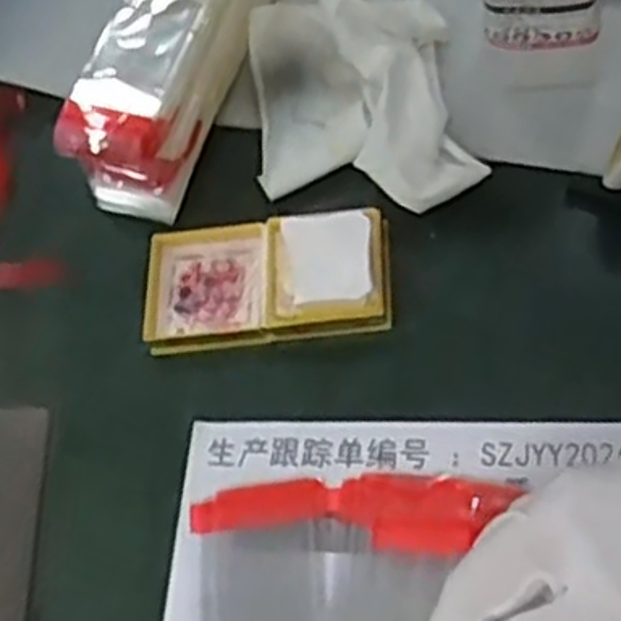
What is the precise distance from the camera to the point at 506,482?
398 millimetres

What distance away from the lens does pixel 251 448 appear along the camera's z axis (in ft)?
1.412

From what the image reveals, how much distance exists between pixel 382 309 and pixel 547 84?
0.448 feet

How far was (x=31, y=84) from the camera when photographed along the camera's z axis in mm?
540

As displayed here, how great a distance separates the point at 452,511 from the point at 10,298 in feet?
0.752

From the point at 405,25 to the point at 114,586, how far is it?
280 millimetres

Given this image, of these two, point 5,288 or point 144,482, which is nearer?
point 144,482

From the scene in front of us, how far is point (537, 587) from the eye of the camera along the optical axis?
298 mm

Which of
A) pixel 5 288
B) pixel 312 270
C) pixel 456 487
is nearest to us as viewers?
pixel 456 487

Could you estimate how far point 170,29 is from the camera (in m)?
0.450

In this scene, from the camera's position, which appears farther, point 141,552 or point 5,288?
point 5,288

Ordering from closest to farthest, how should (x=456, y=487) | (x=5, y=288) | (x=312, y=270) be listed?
(x=456, y=487) → (x=312, y=270) → (x=5, y=288)

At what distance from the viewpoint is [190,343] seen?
0.452m

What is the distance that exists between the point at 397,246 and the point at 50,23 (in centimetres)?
24.0

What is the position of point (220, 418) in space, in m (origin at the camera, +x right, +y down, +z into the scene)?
(-0.037, 0.045, 0.438)

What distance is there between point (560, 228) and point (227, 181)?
0.527 feet

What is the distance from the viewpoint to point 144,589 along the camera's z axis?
0.415 m

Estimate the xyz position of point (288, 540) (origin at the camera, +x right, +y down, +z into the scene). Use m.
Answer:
(-0.007, 0.091, 0.412)

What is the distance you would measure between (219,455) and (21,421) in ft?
0.288

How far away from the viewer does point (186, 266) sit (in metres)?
0.470

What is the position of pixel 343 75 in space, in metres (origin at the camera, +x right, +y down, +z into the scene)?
(0.016, -0.112, 0.468)

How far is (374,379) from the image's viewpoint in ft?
1.412
